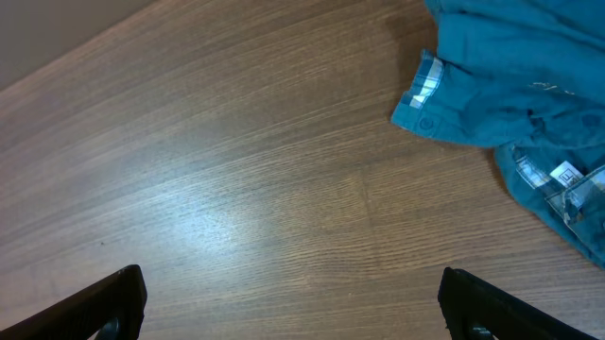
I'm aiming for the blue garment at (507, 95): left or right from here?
Right.
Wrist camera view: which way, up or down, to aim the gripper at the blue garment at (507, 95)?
Up.
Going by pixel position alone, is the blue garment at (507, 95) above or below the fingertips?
Above.
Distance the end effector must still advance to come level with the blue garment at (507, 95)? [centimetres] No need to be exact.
17 centimeters.
